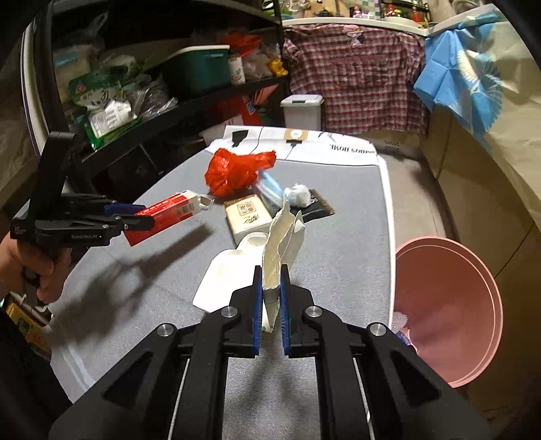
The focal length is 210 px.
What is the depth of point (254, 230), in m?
0.257
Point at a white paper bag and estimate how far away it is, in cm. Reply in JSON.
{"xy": [280, 247], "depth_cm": 14.1}
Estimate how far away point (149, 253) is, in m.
0.269
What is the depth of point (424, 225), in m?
0.647
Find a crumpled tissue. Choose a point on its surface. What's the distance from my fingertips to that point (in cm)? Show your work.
Where the fingertips would meet: pixel (272, 279), depth ~ 12.9 cm
Crumpled tissue: pixel (297, 194), depth ~ 28.8 cm
Ahead = object depth - fingertip depth = 28.8 - 12.9 = 15.9 cm
Right of the fingertips ~ 3.7 cm
Down from the fingertips ~ -7.5 cm
Straight-line distance = sqrt(ahead**2 + right**2 + down**2) = sqrt(15.9**2 + 3.7**2 + (-7.5)**2) = 18.0 cm
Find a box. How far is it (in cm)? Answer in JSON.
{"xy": [166, 216], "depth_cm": 22.7}
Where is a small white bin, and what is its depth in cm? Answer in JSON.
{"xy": [301, 112], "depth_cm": 89.7}
